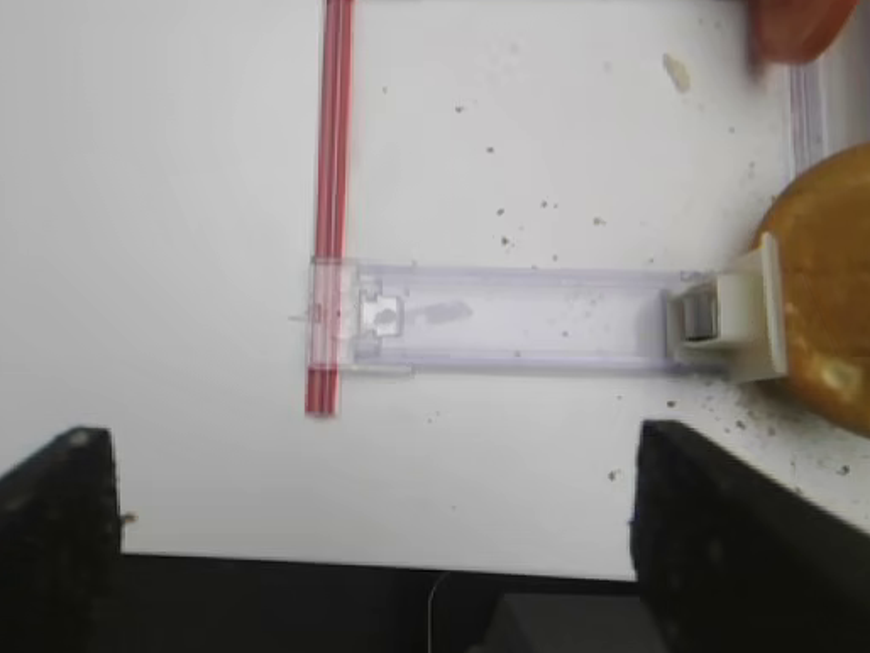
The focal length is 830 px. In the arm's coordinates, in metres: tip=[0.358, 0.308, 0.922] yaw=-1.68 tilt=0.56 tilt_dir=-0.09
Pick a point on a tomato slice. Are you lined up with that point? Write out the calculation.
Tomato slice: at (803, 0)
Spot straight below the gripper: (377, 461)
Error right in the picture ≈ 0.133 m
Error up in the picture ≈ 0.140 m
Picture right, in the arm's axes = (cos(yaw), sin(yaw)) = (cos(-1.68), sin(-1.68)) = (-0.109, -0.994)
Picture up, in the arm's axes = (-sin(yaw), cos(yaw)) = (0.994, -0.109)
Move = error right · picture right + error up · picture up = 0.133 · (-0.109, -0.994) + 0.140 · (0.994, -0.109) = (0.125, -0.147) m
Target = tip + move = (0.358, 0.308) + (0.125, -0.147) = (0.483, 0.161) m
Length of the move = √(0.125² + (-0.147)²) = 0.193 m
Lined up (within 0.02 m)? 0.193 ≥ 0.02, so no
